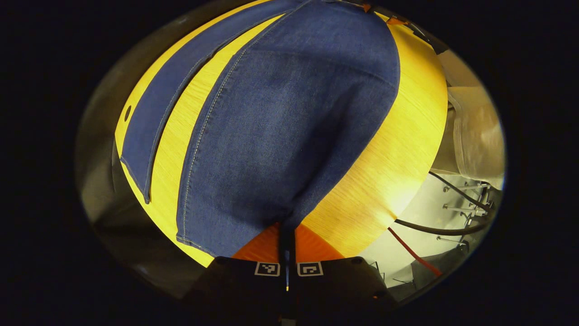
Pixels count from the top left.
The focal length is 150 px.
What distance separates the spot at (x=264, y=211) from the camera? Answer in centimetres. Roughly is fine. It's about 13 centimeters away.
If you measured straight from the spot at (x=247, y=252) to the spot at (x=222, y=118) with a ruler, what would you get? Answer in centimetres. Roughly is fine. Around 14 centimeters.
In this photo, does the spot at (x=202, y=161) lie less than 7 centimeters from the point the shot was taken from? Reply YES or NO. NO
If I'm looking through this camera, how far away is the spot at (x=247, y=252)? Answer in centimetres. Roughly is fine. About 8 centimeters.
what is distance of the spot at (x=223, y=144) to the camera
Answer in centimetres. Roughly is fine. Estimated at 13 centimeters.
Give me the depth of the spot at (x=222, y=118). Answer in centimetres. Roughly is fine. I'd estimate 13 centimeters.
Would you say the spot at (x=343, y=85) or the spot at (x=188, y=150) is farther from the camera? The spot at (x=188, y=150) is more distant.
